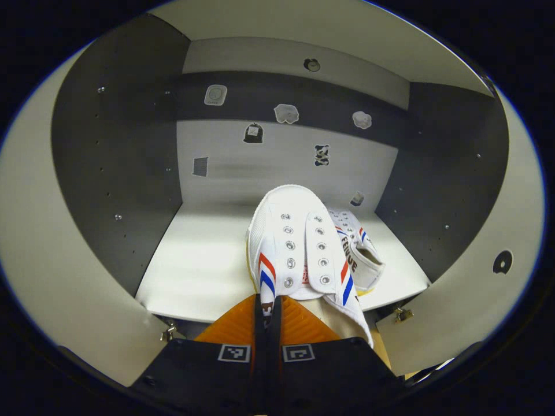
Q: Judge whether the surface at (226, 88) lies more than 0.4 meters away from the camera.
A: no
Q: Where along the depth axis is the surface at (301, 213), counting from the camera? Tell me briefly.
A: The distance from the camera to the surface at (301, 213) is 17.8 centimeters.
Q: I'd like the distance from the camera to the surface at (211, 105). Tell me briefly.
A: Relative to the camera, the surface at (211, 105) sits at a depth of 26.5 centimeters.
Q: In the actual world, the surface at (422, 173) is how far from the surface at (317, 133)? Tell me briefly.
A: Straight-line distance, the surface at (422, 173) to the surface at (317, 133): 24.7 centimeters.
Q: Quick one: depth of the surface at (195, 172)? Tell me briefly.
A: The camera sees the surface at (195, 172) at a depth of 34.1 centimeters.
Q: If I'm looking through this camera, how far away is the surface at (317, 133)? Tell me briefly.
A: The z-distance from the camera to the surface at (317, 133) is 31.8 centimeters.
